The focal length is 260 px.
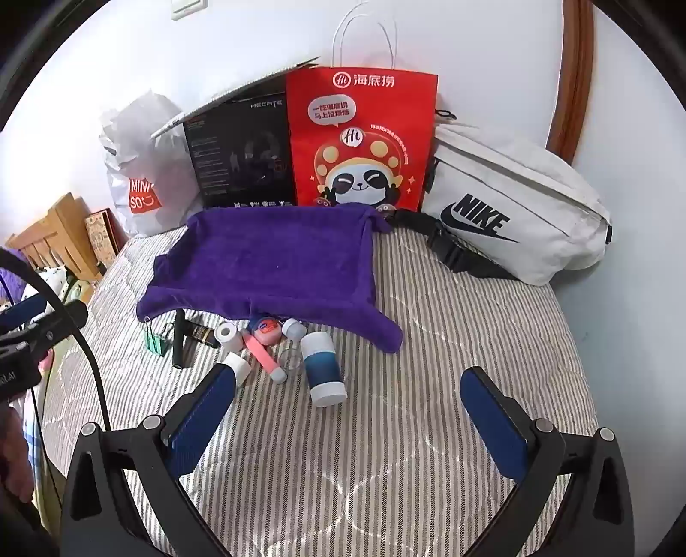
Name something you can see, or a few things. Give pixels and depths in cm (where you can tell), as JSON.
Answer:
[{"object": "red panda paper bag", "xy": [362, 137], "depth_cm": 36.7}, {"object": "small round red-and-blue tin", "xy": [265, 328], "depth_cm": 29.8}, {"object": "white Nike pouch", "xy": [514, 201], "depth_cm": 31.7}, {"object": "blue-and-white cylinder", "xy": [324, 368], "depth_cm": 25.5}, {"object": "clear cup", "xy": [291, 357]}, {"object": "little white-capped jar", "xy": [293, 327], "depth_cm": 30.0}]

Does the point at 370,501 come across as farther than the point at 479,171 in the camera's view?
No

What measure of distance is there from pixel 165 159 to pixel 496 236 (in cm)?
59.6

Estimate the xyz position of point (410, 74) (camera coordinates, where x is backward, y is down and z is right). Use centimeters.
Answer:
(-28.3, -32.0, 9.2)

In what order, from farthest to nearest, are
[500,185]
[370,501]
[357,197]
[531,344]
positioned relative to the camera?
[357,197]
[500,185]
[531,344]
[370,501]

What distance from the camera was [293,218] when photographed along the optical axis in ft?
1.45

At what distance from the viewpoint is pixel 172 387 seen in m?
0.26

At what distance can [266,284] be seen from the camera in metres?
0.36

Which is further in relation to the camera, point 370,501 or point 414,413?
point 414,413

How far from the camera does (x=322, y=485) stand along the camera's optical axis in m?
0.20

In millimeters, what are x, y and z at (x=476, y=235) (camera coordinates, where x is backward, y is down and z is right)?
(-389, -91, 209)

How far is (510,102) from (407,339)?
52.2cm

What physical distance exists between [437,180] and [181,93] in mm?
579

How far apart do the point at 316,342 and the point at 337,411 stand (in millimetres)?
78

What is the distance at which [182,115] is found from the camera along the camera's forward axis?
0.27 meters

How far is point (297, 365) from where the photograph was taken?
0.29 metres

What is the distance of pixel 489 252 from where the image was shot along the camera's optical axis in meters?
0.38

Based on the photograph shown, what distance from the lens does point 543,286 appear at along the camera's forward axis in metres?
0.37
